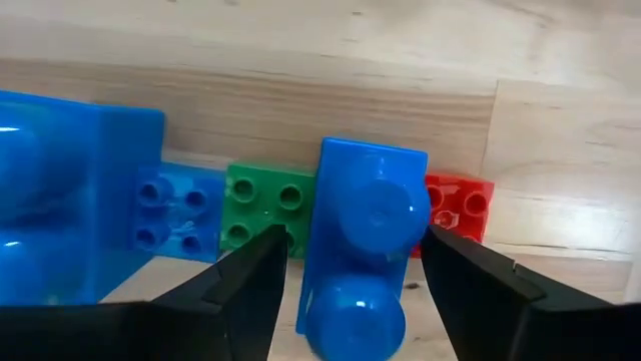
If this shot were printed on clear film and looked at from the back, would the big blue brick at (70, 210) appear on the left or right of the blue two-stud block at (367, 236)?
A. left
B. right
B.

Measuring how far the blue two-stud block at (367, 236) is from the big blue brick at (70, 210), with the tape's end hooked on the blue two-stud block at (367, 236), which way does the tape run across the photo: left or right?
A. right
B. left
B.

